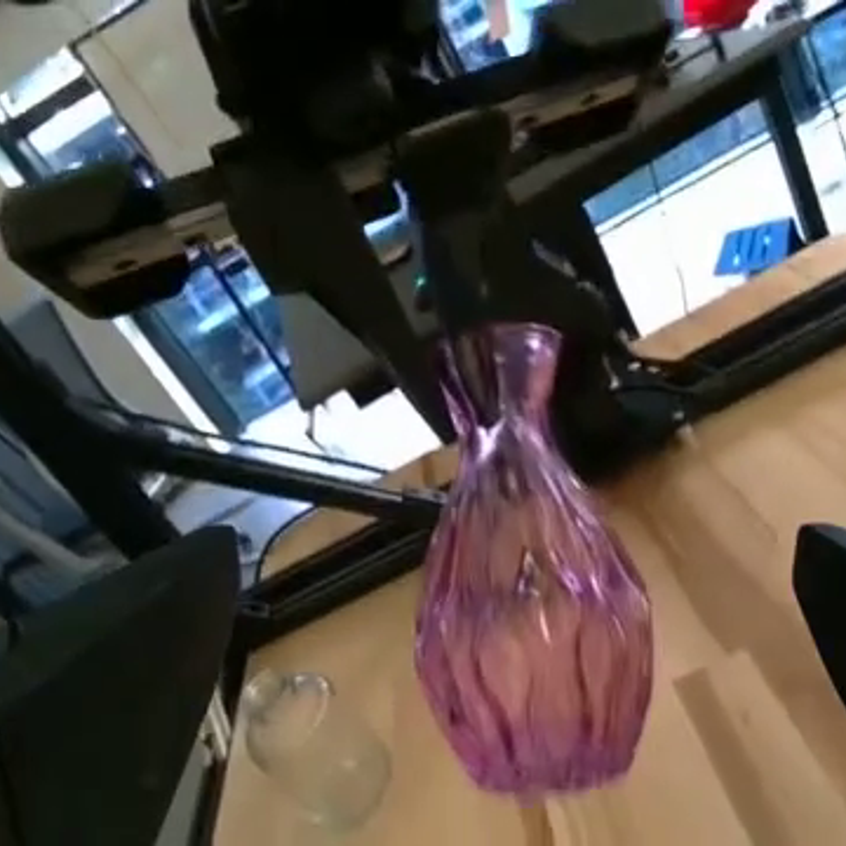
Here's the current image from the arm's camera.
**Question:** From fingertips to the vase seen at (522, 614), what's the distance in cm? Just the number.
**Answer:** 6.6

